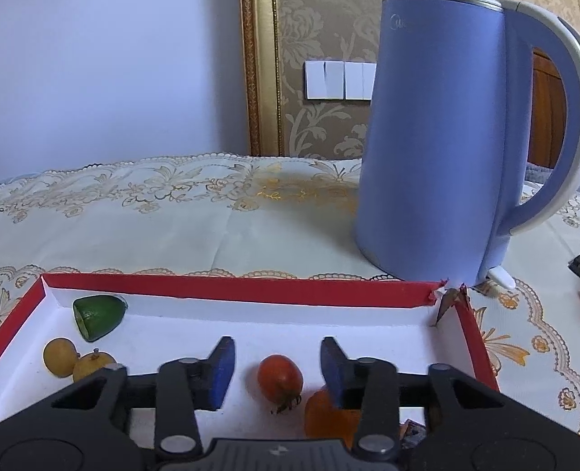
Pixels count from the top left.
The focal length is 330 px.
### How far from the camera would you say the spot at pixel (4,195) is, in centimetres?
44.4 cm

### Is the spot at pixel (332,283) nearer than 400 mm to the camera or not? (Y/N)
Y

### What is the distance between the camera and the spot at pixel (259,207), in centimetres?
34.8 cm

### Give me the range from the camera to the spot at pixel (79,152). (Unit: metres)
0.698 m

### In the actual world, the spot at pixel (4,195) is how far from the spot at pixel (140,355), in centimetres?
51.4 cm

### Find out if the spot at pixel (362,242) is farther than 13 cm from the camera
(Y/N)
Y

